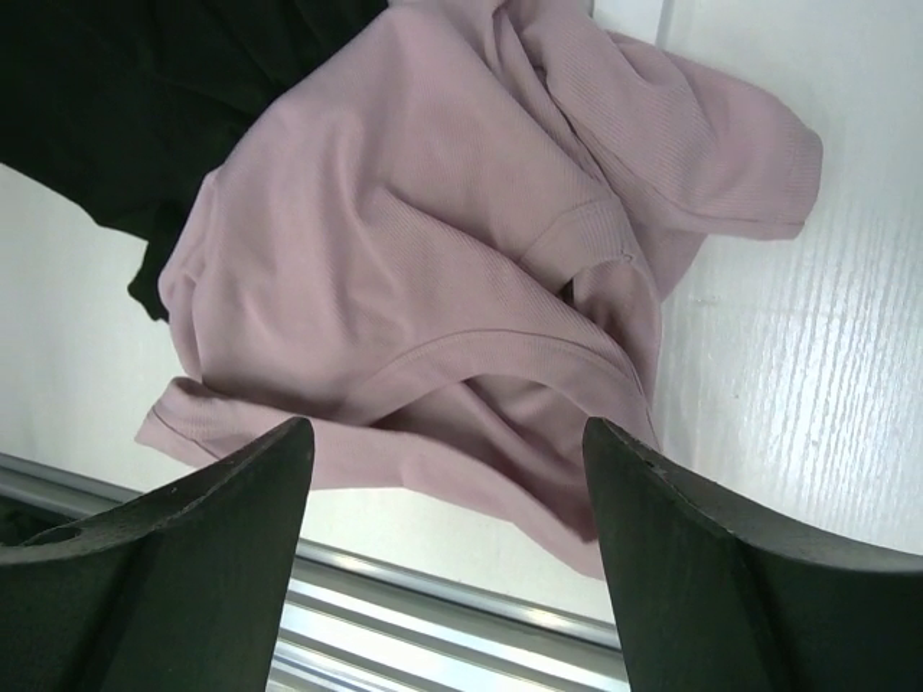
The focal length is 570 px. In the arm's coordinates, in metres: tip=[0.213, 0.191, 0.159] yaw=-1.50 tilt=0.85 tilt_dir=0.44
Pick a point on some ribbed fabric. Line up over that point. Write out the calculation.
Ribbed fabric: at (488, 157)
Where the gripper would land: (553, 369)
Error right in the picture ≈ -0.027 m
Error up in the picture ≈ 0.095 m
Picture right, in the arm's axes = (cos(yaw), sin(yaw)) = (cos(-1.50), sin(-1.50)) = (0.071, -0.997)
Picture up, in the arm's axes = (-sin(yaw), cos(yaw)) = (0.997, 0.071)
Move = error right · picture right + error up · picture up = -0.027 · (0.071, -0.997) + 0.095 · (0.997, 0.071) = (0.093, 0.034) m
Goal = tip + move = (0.213, 0.191) + (0.093, 0.034) = (0.306, 0.225) m
Distance to move = √(0.093² + 0.034²) = 0.099 m
Lined up before the move (within 0.02 m)? 0.099 ≥ 0.02, so no
